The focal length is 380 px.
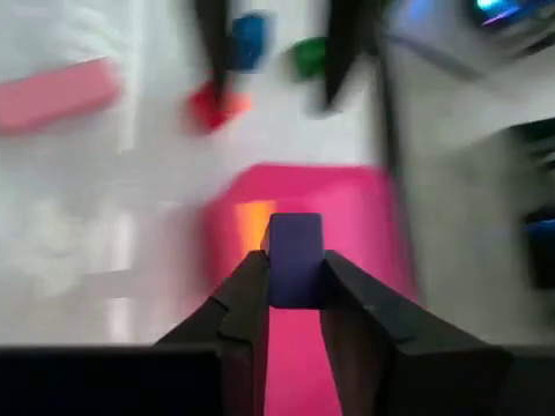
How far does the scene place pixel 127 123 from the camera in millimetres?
245

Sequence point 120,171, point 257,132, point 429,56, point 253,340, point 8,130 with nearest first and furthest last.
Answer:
1. point 253,340
2. point 8,130
3. point 120,171
4. point 257,132
5. point 429,56

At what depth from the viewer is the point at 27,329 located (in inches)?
7.43

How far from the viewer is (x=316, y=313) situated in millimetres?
301

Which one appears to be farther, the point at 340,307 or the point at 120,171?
the point at 120,171

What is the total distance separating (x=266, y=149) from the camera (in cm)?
30.8

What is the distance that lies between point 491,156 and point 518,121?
0.560 meters

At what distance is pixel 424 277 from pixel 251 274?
70.89 inches

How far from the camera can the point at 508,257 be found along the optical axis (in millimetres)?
2205

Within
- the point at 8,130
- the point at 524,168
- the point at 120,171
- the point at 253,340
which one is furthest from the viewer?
the point at 524,168

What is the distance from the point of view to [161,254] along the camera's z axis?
240 mm

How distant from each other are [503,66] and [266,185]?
310.3 centimetres

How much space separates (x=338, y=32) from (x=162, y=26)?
6.99 inches

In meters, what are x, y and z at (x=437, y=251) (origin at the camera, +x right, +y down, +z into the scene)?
(0.751, 0.205, 1.830)

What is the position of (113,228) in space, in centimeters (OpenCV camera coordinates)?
(-10.1, 1.3, 22.5)

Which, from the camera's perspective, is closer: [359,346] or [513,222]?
[359,346]

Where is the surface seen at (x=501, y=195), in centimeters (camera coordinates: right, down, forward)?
(131.2, -7.1, 230.5)

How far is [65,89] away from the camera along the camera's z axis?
0.210m

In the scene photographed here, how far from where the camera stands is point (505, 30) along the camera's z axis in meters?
2.689

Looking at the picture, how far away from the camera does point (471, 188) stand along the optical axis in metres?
2.123

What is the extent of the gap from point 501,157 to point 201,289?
2604 mm

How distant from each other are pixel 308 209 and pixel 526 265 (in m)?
2.484

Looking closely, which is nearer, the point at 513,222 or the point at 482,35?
the point at 513,222
